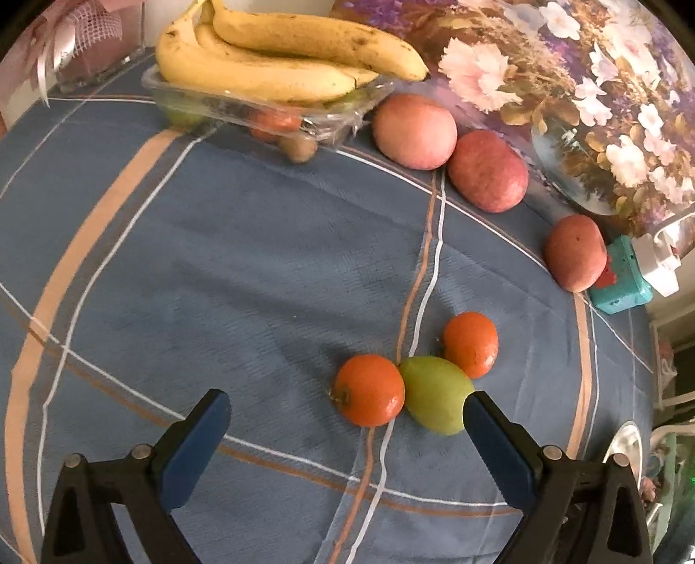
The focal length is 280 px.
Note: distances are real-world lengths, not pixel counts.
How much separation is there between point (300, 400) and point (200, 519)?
0.295ft

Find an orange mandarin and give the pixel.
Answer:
[369, 391]

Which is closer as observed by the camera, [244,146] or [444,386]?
[444,386]

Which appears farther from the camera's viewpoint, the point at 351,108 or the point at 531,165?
the point at 531,165

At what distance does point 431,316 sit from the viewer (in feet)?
0.578

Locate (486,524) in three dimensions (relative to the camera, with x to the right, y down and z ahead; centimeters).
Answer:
(10.1, 16.9, 12.8)

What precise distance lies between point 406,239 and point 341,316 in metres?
0.075

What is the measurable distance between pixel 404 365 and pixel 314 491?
84mm

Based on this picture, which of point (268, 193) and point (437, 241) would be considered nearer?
point (268, 193)

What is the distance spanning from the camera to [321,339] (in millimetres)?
151

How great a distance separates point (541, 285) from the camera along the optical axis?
0.227m

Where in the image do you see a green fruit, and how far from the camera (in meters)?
[438,394], 0.128 meters

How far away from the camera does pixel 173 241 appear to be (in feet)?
0.486

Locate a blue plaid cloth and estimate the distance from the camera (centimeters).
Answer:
(202, 261), 14.9 centimeters

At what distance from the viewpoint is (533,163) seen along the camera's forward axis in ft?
0.802

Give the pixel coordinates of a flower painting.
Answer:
[572, 67]

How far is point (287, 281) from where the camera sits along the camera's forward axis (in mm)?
158

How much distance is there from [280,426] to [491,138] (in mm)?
266

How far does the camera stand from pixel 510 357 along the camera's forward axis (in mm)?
183

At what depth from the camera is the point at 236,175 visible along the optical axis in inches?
7.05

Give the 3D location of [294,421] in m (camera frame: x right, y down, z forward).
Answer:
(-0.027, 0.070, 0.130)

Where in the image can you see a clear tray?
(258,105)
